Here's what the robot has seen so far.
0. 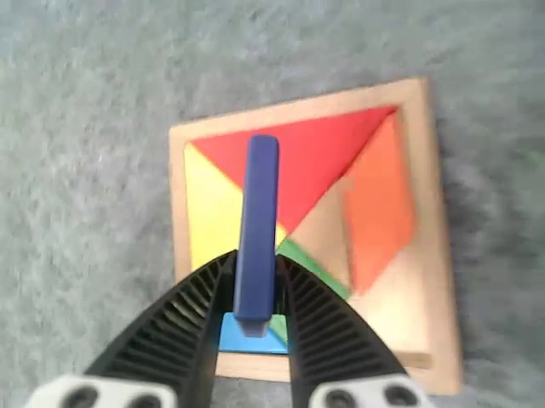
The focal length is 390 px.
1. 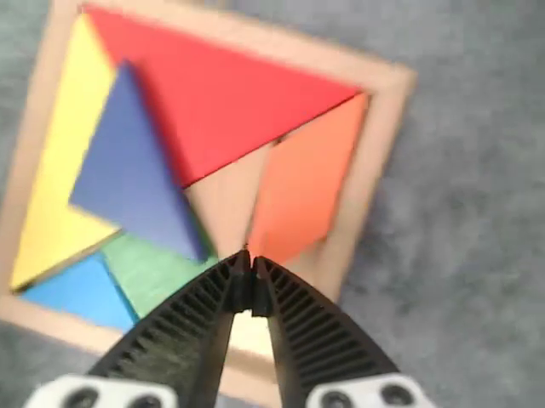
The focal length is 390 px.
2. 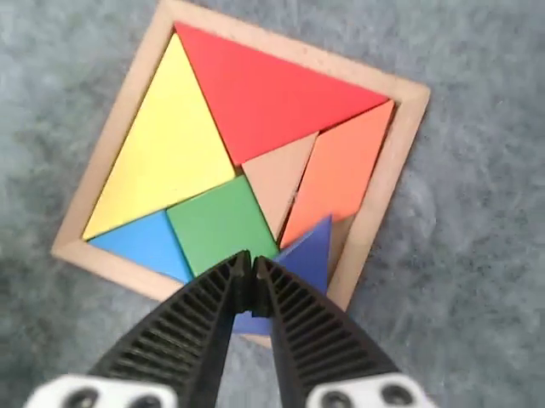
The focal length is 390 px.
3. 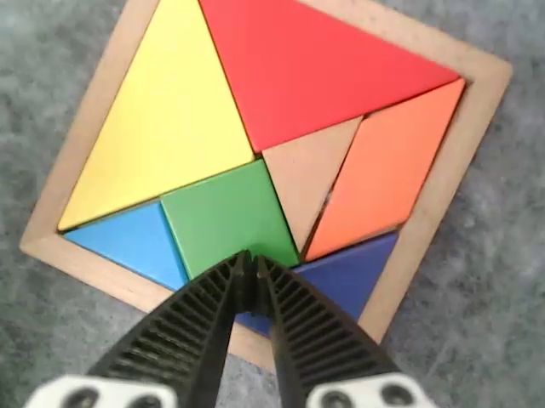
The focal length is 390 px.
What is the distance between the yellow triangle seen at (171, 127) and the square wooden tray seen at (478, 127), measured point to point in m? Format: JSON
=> {"result_m": 0.10}
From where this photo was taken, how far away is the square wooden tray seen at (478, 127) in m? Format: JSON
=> {"result_m": 0.12}
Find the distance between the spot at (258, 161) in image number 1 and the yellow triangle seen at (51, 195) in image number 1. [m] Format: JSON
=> {"result_m": 0.07}
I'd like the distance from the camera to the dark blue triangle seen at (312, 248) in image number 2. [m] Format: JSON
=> {"result_m": 0.15}
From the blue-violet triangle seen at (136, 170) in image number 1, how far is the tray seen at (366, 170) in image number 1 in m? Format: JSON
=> {"result_m": 0.07}
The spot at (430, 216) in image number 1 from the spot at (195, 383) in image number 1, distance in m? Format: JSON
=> {"result_m": 0.10}
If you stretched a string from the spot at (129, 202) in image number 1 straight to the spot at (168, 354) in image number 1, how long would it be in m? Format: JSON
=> {"result_m": 0.06}
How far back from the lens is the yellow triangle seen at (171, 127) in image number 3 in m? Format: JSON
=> {"result_m": 0.13}
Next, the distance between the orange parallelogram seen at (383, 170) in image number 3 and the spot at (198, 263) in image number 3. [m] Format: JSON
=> {"result_m": 0.07}
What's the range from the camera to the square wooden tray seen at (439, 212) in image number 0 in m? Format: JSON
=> {"result_m": 0.15}
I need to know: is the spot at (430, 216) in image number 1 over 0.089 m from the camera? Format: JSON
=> {"result": true}
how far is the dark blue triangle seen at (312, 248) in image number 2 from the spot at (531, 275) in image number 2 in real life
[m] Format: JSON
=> {"result_m": 0.09}
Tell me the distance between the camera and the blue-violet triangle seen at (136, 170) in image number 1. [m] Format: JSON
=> {"result_m": 0.13}
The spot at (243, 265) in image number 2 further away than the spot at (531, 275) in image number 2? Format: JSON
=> {"result": false}
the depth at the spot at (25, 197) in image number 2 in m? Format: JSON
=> {"result_m": 0.17}
